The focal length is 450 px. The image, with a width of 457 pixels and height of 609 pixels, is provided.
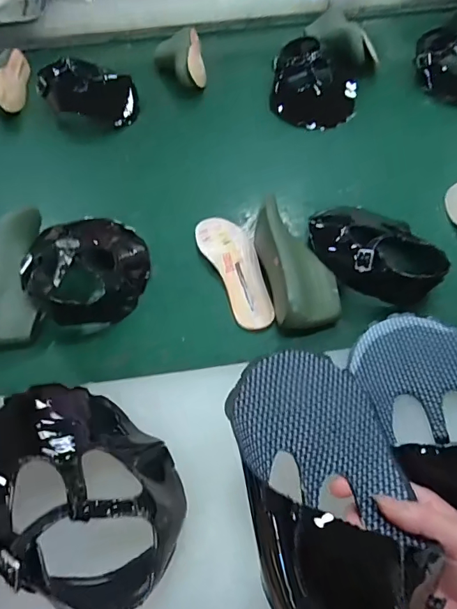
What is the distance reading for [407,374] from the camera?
1.431 feet

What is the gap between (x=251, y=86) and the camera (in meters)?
0.924

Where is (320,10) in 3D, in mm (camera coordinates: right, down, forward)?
(199, -633, 976)

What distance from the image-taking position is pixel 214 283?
57.0cm

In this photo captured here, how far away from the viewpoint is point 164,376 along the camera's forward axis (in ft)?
1.501

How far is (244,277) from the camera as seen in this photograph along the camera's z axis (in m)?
0.567

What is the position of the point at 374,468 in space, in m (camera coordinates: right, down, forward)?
(0.105, 0.118, 0.327)

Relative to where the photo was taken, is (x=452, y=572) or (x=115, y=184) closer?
(x=452, y=572)

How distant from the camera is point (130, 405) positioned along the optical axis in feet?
1.394

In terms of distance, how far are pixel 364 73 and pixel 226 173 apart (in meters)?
0.314

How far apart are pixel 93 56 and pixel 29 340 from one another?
72.8 centimetres

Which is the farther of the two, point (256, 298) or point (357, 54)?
point (357, 54)

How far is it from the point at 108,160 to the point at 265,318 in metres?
0.511

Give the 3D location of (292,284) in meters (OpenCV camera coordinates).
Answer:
(0.072, -0.023, 0.509)

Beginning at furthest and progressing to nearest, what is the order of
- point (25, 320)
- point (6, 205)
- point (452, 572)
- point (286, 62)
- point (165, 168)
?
point (165, 168), point (286, 62), point (6, 205), point (25, 320), point (452, 572)

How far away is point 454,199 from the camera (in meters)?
0.635

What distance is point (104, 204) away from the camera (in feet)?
2.835

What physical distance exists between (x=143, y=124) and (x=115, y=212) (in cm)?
17.7

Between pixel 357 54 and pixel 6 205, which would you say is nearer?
pixel 6 205

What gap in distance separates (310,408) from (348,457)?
4.3 centimetres

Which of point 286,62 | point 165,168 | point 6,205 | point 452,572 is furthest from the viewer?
point 165,168

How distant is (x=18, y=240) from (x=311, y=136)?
1.882ft

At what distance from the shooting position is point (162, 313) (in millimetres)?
553
